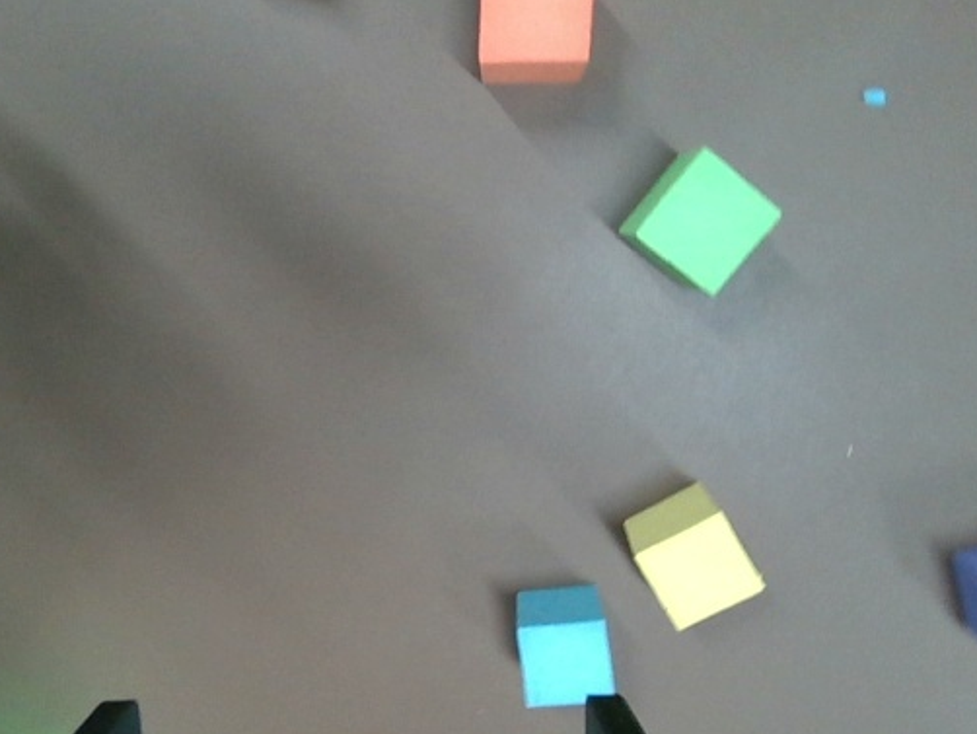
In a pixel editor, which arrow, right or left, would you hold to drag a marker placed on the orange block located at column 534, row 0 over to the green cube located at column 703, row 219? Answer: right
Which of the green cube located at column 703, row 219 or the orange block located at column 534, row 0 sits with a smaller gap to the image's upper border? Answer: the orange block
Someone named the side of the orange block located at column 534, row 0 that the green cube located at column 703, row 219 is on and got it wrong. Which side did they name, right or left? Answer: left
